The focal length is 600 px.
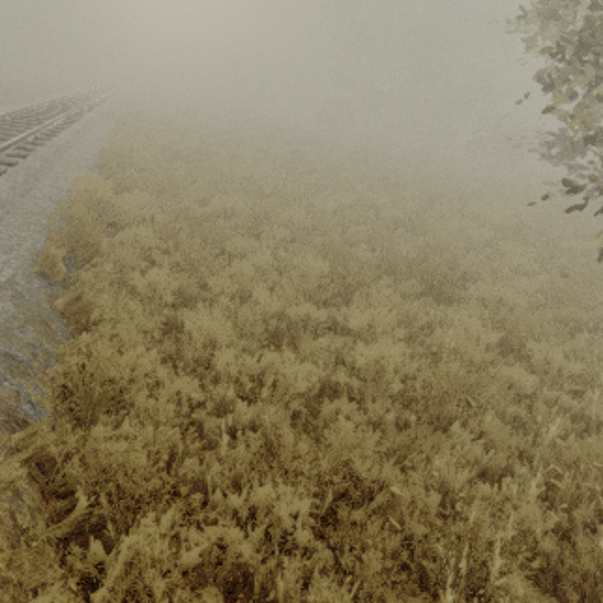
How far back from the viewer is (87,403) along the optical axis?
475 centimetres

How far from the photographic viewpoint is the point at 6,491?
11.2 ft

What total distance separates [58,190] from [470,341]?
718cm

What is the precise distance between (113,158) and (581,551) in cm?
1177

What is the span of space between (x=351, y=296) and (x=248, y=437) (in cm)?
388

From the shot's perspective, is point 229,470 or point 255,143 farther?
point 255,143

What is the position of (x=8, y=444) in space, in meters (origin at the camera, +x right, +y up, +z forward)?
(-1.92, -0.94, 3.81)

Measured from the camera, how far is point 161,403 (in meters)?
4.58

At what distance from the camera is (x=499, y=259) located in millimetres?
12428

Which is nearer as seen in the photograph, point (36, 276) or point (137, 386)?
point (137, 386)

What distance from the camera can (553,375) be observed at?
23.6 feet

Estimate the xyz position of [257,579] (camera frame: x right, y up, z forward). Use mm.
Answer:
(-290, -1547, 3687)

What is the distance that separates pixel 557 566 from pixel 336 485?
4.69 ft

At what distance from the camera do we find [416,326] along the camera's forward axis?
7370 mm

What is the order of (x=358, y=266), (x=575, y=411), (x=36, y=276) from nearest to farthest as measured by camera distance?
1. (x=36, y=276)
2. (x=575, y=411)
3. (x=358, y=266)

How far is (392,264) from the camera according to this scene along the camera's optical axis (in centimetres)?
1019

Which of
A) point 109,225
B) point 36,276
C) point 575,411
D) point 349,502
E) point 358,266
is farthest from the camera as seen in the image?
point 109,225

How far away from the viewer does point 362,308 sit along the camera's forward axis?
24.4ft

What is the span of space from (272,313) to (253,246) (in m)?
3.22

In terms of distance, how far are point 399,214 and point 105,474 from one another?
37.0ft

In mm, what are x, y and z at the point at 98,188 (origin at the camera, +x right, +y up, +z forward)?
(-3237, 1805, 9005)

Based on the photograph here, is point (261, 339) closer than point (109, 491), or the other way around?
point (109, 491)

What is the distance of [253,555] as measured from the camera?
349 centimetres
